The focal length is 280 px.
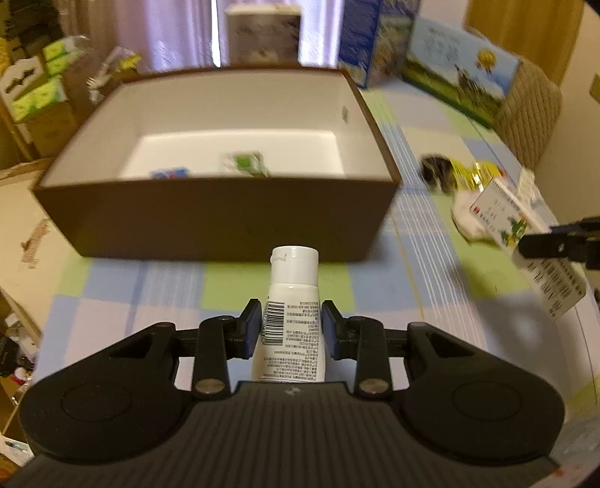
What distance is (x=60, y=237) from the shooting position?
0.931ft

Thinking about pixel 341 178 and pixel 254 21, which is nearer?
pixel 341 178

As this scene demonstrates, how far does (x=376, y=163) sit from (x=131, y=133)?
380 millimetres

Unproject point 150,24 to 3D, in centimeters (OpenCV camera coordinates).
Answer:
(-78.0, -116.8, 104.4)

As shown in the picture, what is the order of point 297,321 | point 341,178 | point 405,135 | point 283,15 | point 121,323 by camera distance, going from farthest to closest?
point 405,135
point 283,15
point 121,323
point 341,178
point 297,321

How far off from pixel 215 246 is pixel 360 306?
0.492ft

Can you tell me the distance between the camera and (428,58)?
0.527m

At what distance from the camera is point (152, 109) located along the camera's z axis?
1.212ft

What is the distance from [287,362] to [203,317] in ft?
0.471

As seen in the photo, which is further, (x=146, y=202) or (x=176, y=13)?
(x=176, y=13)

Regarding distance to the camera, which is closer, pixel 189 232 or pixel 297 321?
pixel 297 321

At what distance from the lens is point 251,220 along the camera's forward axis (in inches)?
8.93

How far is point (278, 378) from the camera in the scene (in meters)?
0.123

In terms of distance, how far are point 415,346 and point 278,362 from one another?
71mm

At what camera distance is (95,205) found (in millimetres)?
201

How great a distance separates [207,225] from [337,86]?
0.917ft

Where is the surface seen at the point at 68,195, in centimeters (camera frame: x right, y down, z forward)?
(-19.9, -3.8, 18.7)

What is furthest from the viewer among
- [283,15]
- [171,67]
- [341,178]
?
[171,67]

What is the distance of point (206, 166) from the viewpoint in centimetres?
36.8

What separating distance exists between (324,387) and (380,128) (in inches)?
19.03

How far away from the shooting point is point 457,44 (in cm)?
44.4

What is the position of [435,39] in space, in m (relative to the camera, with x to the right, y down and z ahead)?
(0.341, -0.473, 0.476)

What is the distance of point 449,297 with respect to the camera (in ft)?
0.874
